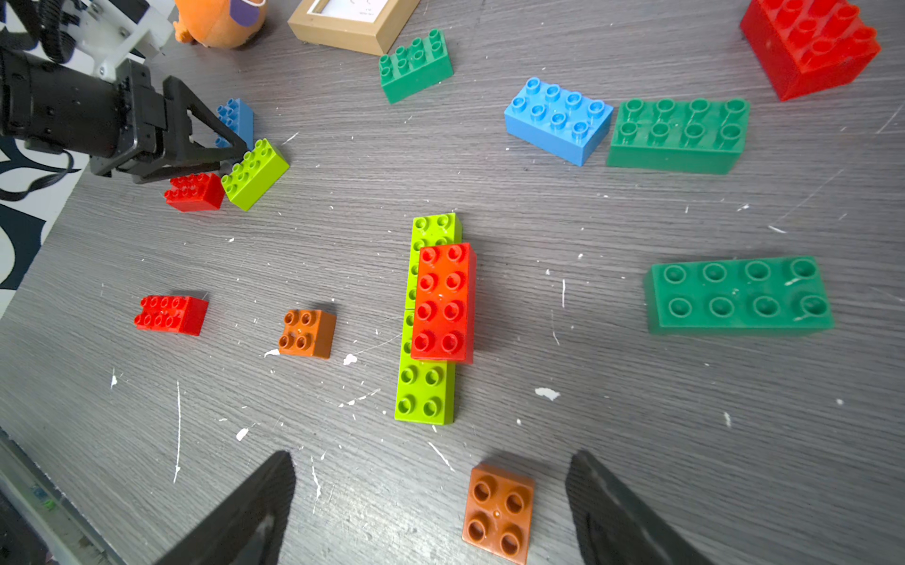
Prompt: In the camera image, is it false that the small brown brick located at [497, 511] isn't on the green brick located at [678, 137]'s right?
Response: no

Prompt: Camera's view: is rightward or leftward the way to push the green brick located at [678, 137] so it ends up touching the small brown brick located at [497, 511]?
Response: leftward

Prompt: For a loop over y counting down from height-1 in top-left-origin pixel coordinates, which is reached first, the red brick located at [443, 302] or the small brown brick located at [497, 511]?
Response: the small brown brick

